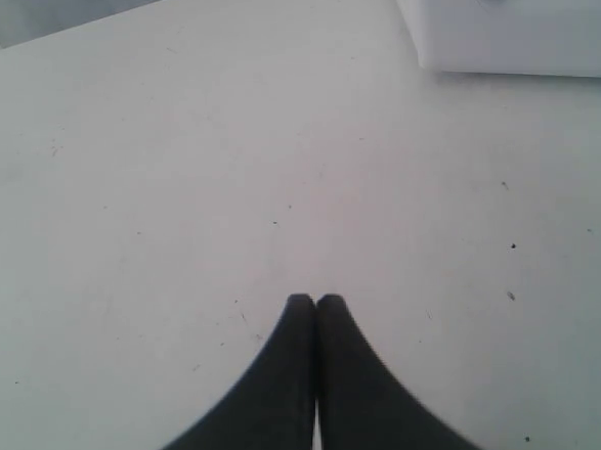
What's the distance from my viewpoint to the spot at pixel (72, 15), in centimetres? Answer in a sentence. Seen from the camera, the spot at pixel (72, 15) lies at a depth of 78.8 centimetres.
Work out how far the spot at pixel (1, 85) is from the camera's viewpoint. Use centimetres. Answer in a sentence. The range from the camera to the spot at pixel (1, 85) is 63.3 centimetres.
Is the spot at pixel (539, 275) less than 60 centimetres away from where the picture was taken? Yep.
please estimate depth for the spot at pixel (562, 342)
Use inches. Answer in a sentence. The spot at pixel (562, 342) is at a depth of 9.4 inches.
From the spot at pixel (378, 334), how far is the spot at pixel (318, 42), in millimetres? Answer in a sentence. The distance from the spot at pixel (378, 334) to the spot at pixel (318, 42) is 342 millimetres.
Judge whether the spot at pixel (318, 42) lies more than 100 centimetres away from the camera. Nope.
